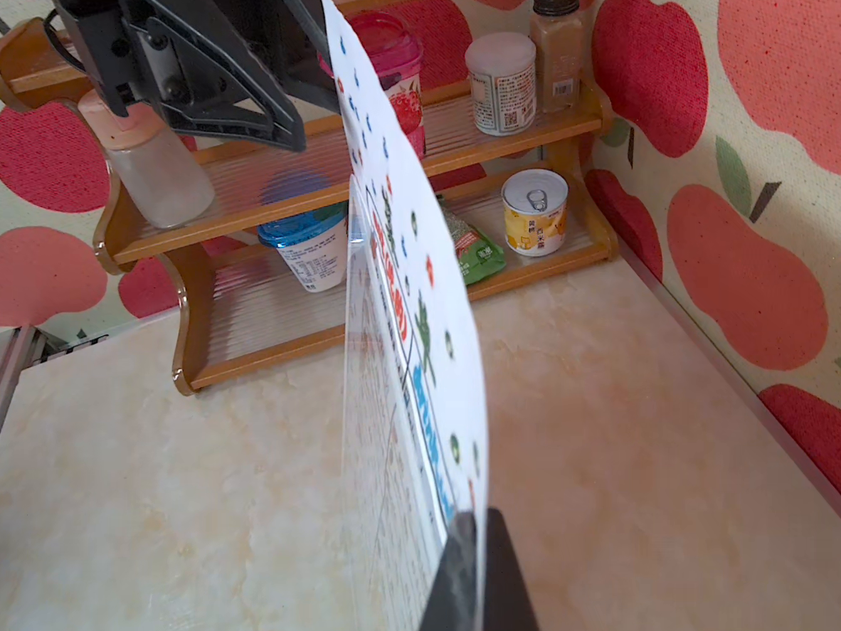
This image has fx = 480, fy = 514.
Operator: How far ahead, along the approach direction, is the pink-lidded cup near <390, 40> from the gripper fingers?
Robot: 37.8 cm in the pointing direction.
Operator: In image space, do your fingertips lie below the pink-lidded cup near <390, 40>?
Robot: Yes.
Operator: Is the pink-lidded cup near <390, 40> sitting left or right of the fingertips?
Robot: It's left for the pink-lidded cup near <390, 40>.
